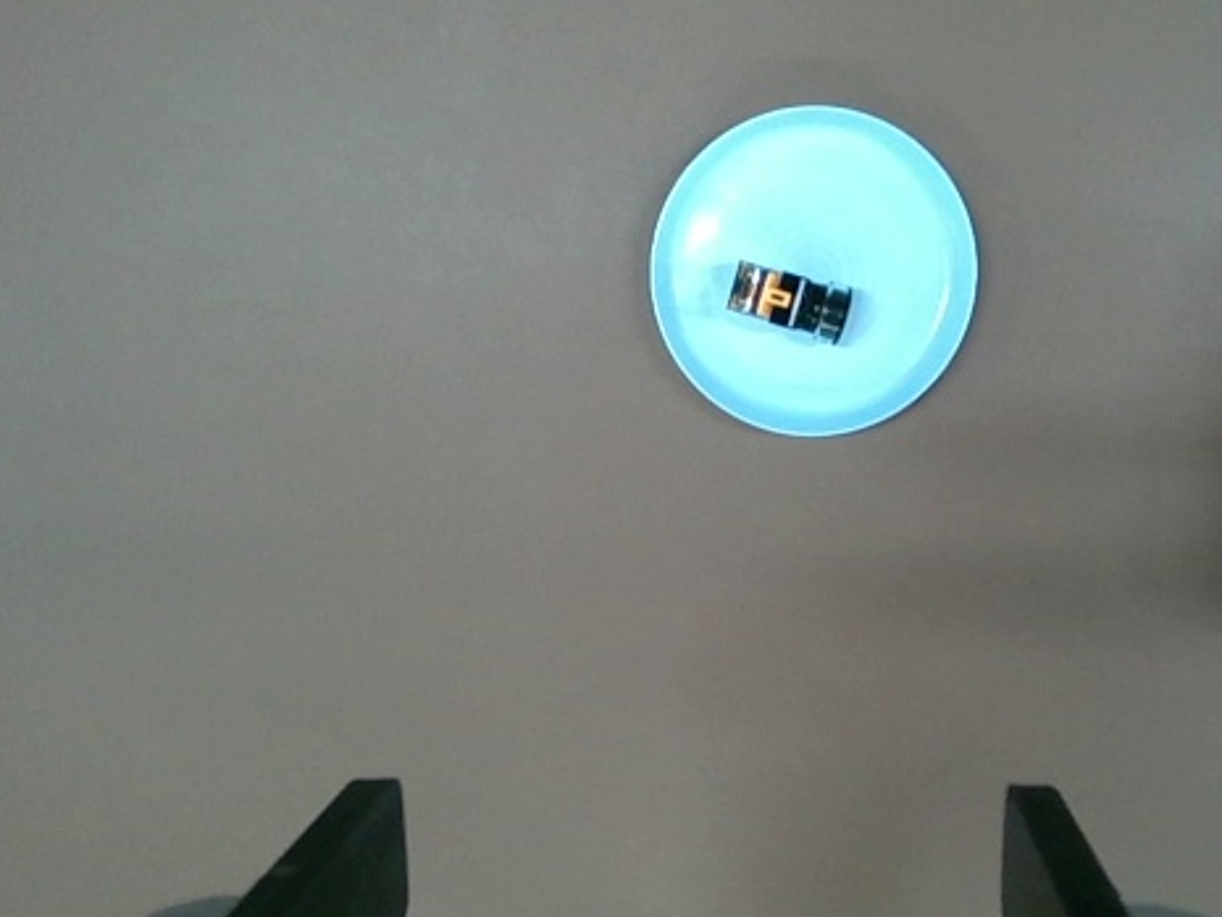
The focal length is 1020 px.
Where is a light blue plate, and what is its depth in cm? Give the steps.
Location: (815, 193)
Edges: (814, 106), (814, 434)
Apparent span = 434 - 106 = 328 px
Real span ≈ 18.5 cm
Depth = focal length × real span / apparent span = 1020 × 18.5 / 328 = 57.5 cm
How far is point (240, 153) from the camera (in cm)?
59.2
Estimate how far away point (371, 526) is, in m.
0.625
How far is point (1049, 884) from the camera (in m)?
0.125
